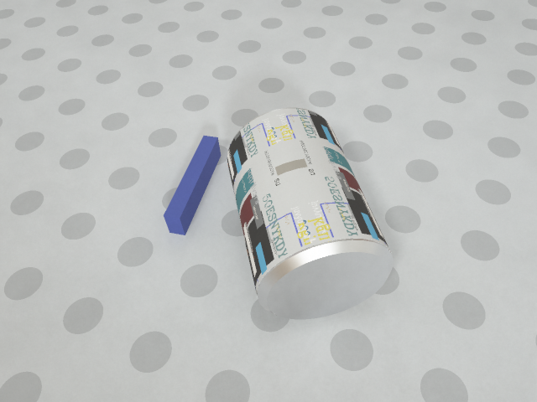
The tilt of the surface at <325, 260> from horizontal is 89 degrees.
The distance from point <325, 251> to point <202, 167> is 14.2 centimeters.
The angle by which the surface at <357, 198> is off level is 43 degrees.
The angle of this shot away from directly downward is 40 degrees.
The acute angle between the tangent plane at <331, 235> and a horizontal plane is 2 degrees.
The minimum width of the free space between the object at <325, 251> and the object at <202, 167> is 2.5 centimeters.
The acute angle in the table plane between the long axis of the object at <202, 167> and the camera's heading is 17 degrees.
